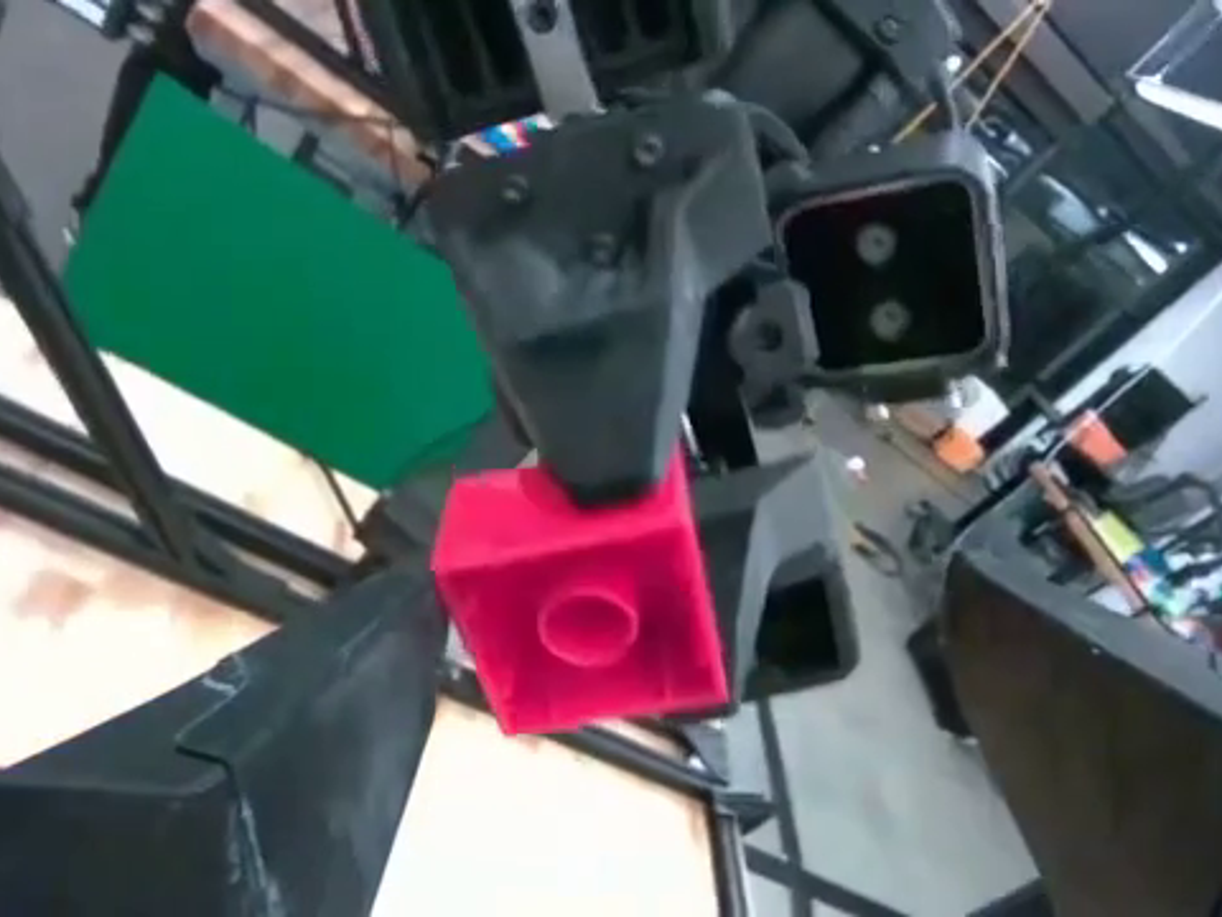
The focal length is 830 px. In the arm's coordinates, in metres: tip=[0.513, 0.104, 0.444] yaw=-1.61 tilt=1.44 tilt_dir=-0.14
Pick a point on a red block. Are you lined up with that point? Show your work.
Red block: pixel (574, 584)
Where the gripper would land, going straight down: (690, 616)
Error right in the image ≈ -0.018 m
Error up in the image ≈ -0.005 m (measured parallel to the ground, though from here the point appears above the landing spot)
Image right, in the arm's axes = (cos(yaw), sin(yaw)) = (cos(-1.61), sin(-1.61)) = (-0.039, -0.999)
Image up, in the arm's axes = (-sin(yaw), cos(yaw)) = (0.999, -0.039)
Move = error right × image right + error up × image up = -0.018 × (-0.039, -0.999) + (-0.005) × (0.999, -0.039) = (-0.004, 0.018) m
Target = tip + move = (0.513, 0.104) + (-0.004, 0.018) = (0.509, 0.122) m
Distance to move = √((-0.004)² + 0.018²) = 0.018 m
Lined up (within 0.02 m)? 0.018 < 0.02, so yes
